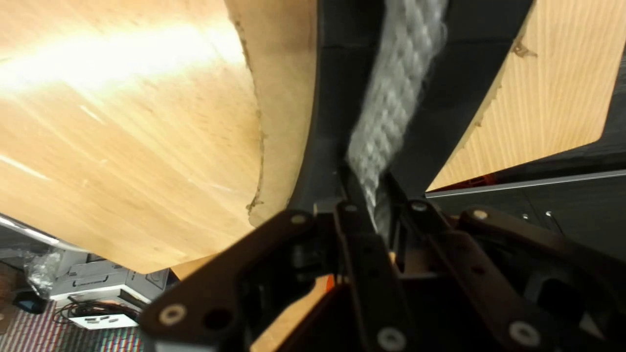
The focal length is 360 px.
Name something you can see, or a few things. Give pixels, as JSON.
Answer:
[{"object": "rope", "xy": [391, 98]}]

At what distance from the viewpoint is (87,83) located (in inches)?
7.99

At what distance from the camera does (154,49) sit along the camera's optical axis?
189 mm

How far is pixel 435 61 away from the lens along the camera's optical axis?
0.120 m

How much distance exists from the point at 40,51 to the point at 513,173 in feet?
5.908

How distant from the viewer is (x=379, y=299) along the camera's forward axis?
7.5cm

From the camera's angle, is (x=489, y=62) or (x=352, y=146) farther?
(x=352, y=146)

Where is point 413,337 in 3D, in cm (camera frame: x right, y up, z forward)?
(1.9, -3.0, 6.7)

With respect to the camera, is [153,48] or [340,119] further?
[153,48]

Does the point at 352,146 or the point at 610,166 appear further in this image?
the point at 610,166

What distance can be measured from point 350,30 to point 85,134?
20.3 centimetres

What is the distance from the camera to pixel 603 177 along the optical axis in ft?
5.044

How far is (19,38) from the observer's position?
18.0 centimetres

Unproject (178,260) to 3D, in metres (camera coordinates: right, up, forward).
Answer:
(-0.145, -0.088, 0.382)

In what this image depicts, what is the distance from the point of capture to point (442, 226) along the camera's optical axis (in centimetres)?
11.3

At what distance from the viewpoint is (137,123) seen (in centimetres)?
23.0

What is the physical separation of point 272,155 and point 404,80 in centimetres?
8.4

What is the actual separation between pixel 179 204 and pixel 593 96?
31.4 cm
